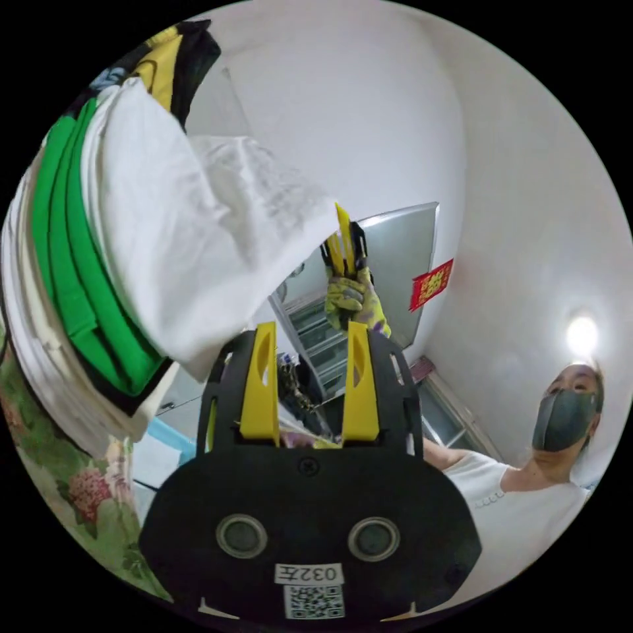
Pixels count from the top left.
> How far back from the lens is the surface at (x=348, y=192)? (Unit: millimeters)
About 864 millimetres from the camera.
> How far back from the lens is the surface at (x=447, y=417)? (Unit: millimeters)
About 2548 millimetres from the camera.
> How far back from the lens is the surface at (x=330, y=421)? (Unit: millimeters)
About 2442 millimetres from the camera.
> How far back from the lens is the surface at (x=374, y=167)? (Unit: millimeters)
About 807 millimetres from the camera.
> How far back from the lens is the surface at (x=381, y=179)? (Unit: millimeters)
About 862 millimetres from the camera.
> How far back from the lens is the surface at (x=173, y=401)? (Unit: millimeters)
About 633 millimetres from the camera.
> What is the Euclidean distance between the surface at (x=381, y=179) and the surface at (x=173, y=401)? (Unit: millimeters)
About 1573 millimetres apart.
